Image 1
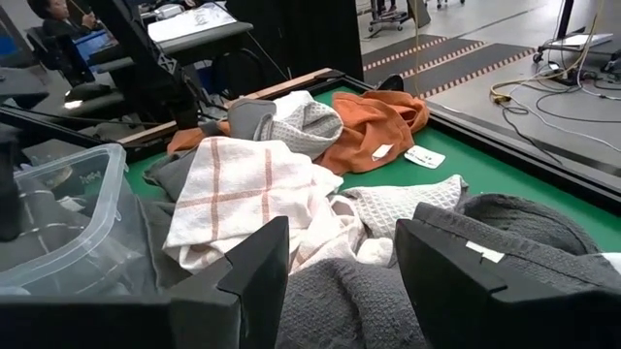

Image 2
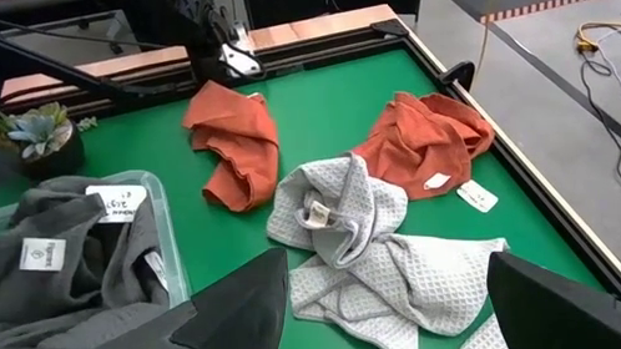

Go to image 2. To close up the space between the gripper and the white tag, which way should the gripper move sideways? left
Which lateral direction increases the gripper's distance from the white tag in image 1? left
